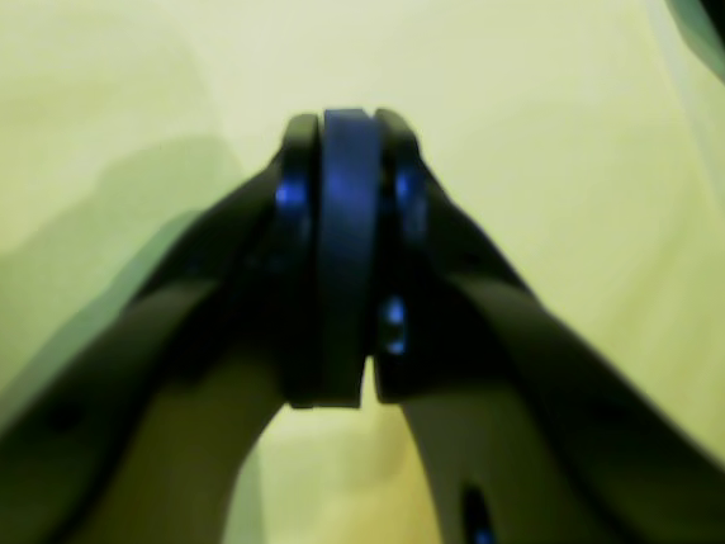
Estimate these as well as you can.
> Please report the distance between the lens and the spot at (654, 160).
roughly 20.5 centimeters
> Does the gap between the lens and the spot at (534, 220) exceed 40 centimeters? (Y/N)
N
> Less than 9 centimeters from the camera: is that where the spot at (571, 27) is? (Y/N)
N
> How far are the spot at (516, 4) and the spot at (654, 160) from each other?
roughly 6.2 centimeters
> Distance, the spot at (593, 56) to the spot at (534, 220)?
roughly 5.8 centimeters
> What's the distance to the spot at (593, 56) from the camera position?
roughly 20.1 centimeters
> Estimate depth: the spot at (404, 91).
roughly 17.0 centimeters
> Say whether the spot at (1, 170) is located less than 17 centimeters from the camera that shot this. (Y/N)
Y
